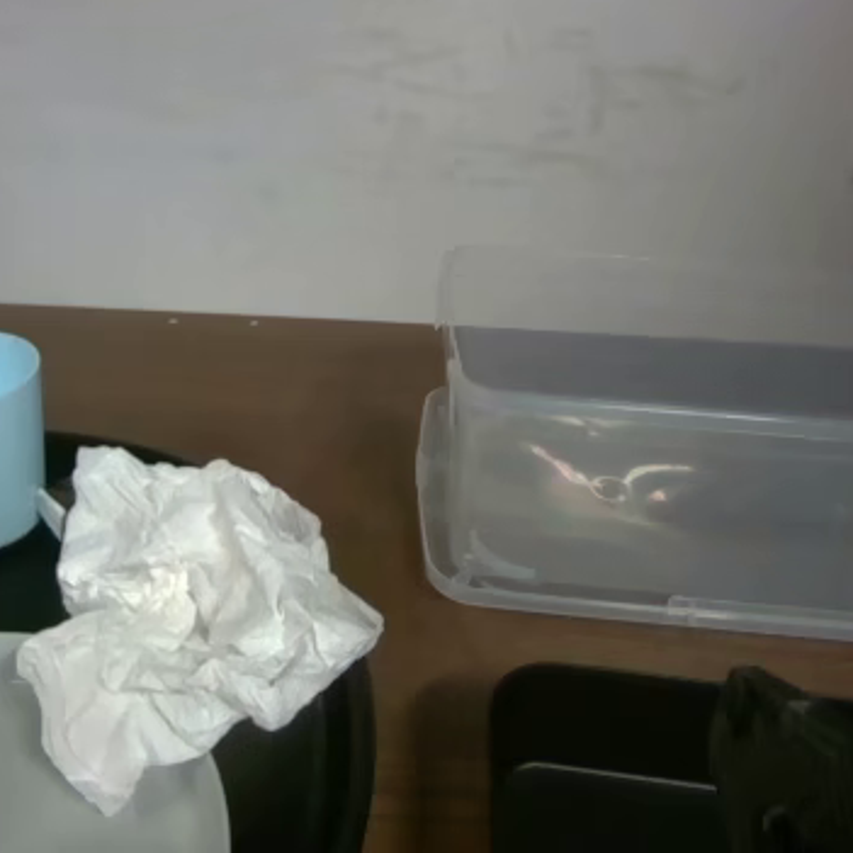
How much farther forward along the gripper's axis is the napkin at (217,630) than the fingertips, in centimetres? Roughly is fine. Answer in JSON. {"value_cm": 14}
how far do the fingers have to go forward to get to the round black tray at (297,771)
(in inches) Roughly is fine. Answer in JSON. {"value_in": 5}
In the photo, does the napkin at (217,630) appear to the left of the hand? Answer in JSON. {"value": true}
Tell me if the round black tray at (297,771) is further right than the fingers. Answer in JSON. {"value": false}
